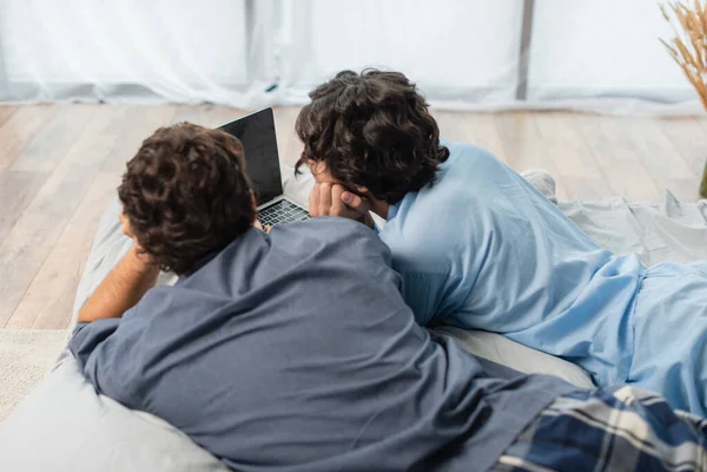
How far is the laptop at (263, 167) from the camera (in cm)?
221.7
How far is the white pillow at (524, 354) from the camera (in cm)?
170.2
